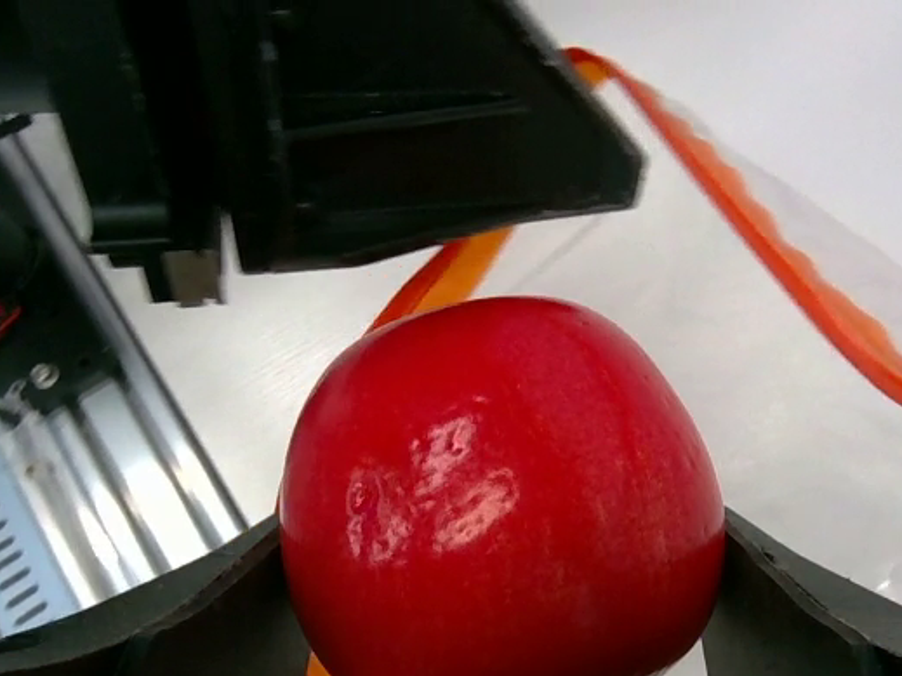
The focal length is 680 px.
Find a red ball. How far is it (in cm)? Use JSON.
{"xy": [501, 508], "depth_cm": 9.4}
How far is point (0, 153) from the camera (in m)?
0.436
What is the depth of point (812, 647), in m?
0.088
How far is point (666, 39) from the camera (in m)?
0.462
